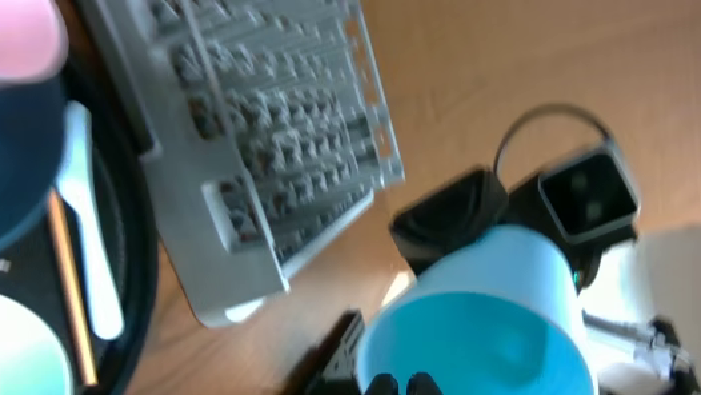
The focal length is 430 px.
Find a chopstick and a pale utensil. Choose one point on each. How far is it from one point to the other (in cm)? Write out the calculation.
Chopstick: at (59, 226), depth ≈ 29.3 cm
Pale utensil: at (76, 168), depth ≈ 31.3 cm
Gap across the image ≈ 4.3 cm
Depth gap = 31.3 - 29.3 = 2.0 cm
Total distance = √(gap across the image² + depth gap²) = √(4.3² + 2.0²) = 4.7 cm
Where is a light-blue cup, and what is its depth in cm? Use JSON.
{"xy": [483, 327], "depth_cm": 16.7}
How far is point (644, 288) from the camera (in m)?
3.477
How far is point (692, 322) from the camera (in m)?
3.467
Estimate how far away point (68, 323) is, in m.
0.294
